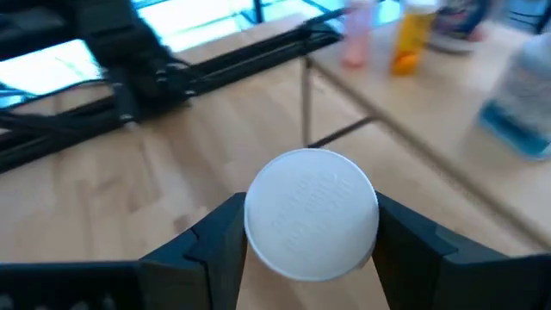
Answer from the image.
| range to the point at x=138, y=131 | 44.9 cm |
| less depth (the point at x=145, y=241 vs the point at x=429, y=222) | The point at x=429, y=222 |
| depth of the point at x=403, y=164 | 37.0 cm |
| the point at x=210, y=113 depth estimate | 46.5 cm |
| lens-to-point at x=474, y=180 distance | 17.2 cm |
